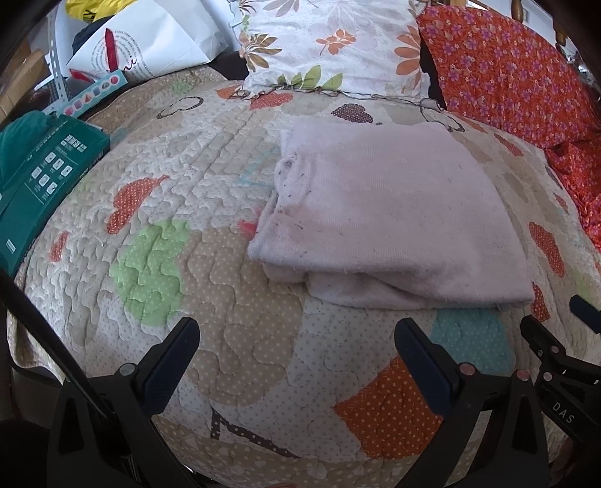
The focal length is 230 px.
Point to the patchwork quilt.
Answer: (210, 285)
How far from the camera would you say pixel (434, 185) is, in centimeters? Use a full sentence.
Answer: Pixel (434, 185) sits 15.2 cm from the camera.
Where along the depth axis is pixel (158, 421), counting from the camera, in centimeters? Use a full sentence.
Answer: Seen from the camera, pixel (158, 421) lies at a depth of 10.8 cm.
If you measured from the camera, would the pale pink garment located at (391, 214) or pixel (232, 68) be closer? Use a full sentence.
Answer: Out of the pale pink garment located at (391, 214) and pixel (232, 68), closest to the camera is the pale pink garment located at (391, 214).
